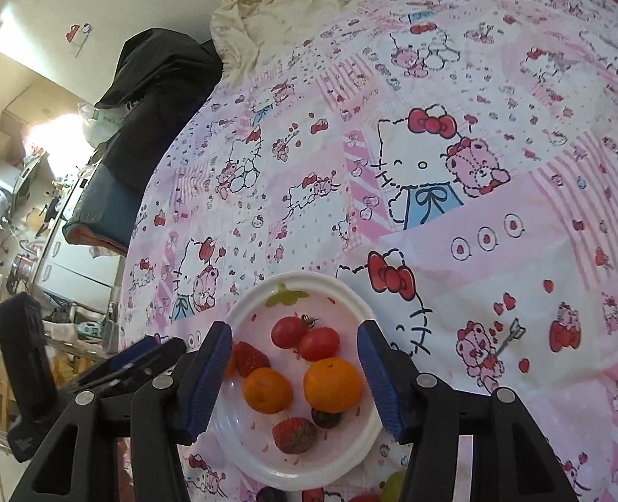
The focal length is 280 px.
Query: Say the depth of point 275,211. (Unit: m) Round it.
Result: Roughly 0.34 m.
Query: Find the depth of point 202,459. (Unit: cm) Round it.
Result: 24 cm from the camera.
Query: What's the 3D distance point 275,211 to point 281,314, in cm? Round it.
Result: The distance is about 13 cm.
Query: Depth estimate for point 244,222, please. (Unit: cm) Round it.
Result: Maybe 36 cm.
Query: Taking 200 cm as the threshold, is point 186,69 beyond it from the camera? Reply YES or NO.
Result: NO
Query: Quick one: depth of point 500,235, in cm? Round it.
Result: Estimated at 17 cm.
